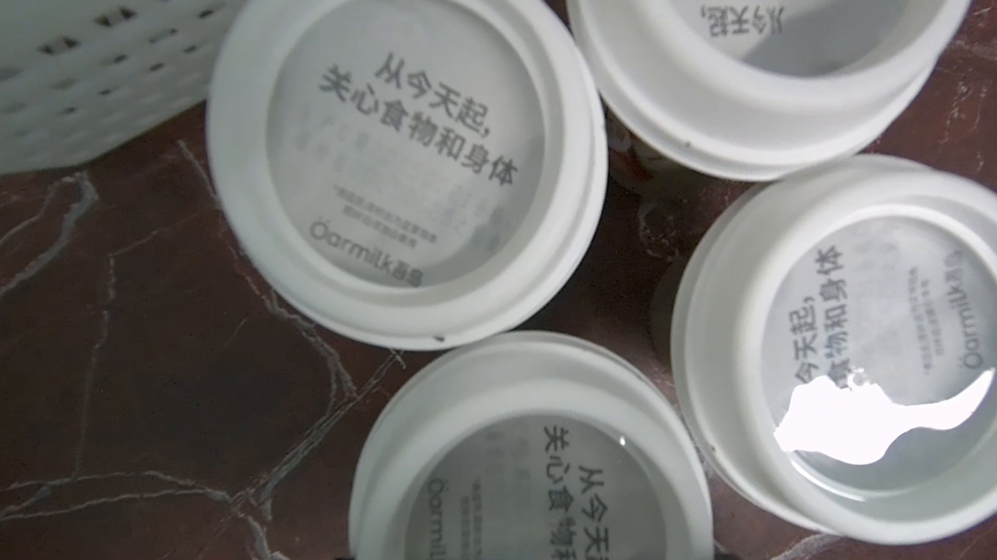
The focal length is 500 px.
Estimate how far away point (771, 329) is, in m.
0.096
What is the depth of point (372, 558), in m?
0.089
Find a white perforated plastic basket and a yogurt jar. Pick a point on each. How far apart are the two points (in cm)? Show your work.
White perforated plastic basket: at (23, 74), depth ≈ 8.2 cm
Yogurt jar: at (407, 133), depth ≈ 9.5 cm
Offset in the image plane ≈ 6.1 cm
Depth offset = 9.5 - 8.2 = 1.3 cm
Straight-line distance = sqrt(offset in the image plane^2 + depth offset^2) = sqrt(6.1^2 + 1.3^2) = 6.2 cm
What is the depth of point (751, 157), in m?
0.091
